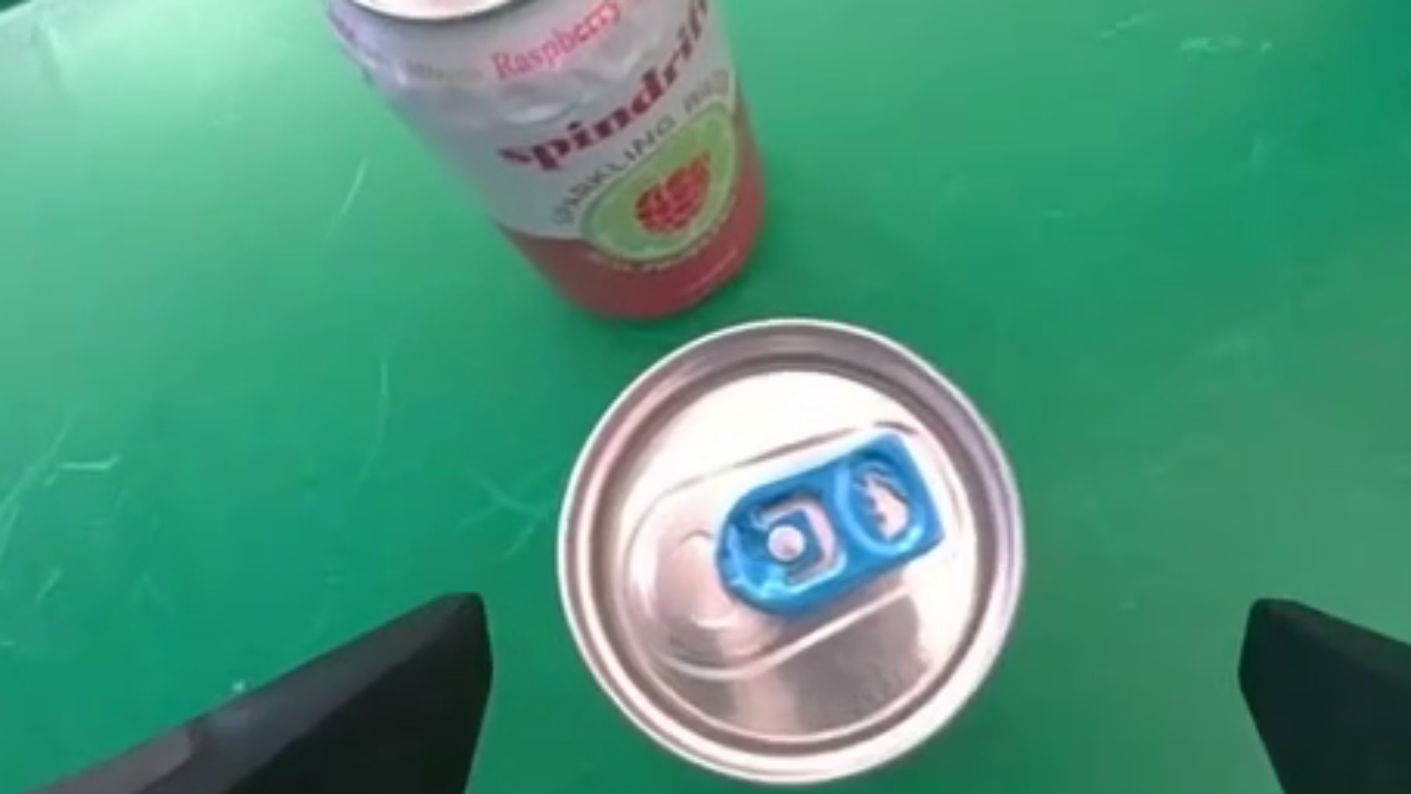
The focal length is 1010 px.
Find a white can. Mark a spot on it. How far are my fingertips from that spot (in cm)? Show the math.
Where the fingertips would meet: at (871, 641), depth ≈ 11.0 cm
White can: at (516, 4), depth ≈ 15.0 cm
Forward = object depth − fingertip depth = 15.0 − 11.0 = 4.0 cm
Right of the fingertips ≈ -4.9 cm
Down from the fingertips ≈ -8.8 cm
Total distance = √(forward² + right² + down²) = √(4.0² + (-4.9)² + (-8.8)²) = 10.8 cm
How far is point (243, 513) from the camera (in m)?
0.267
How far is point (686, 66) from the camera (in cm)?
18.2
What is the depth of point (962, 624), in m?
0.113
